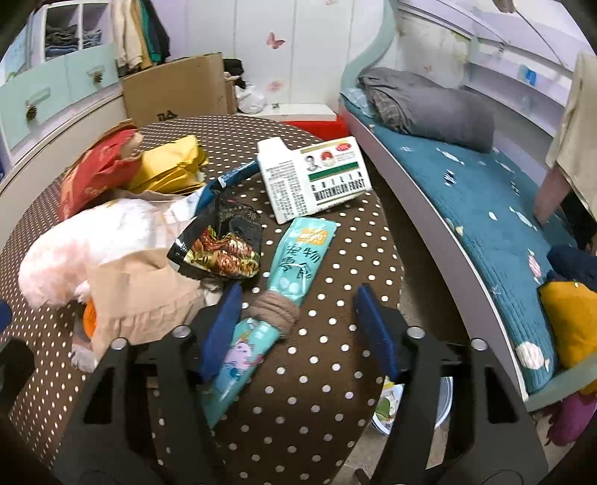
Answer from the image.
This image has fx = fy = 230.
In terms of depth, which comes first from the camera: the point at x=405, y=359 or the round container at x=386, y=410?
The point at x=405, y=359.

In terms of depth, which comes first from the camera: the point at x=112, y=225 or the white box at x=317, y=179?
The point at x=112, y=225.

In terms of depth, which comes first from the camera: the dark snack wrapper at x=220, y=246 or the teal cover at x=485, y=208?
The dark snack wrapper.

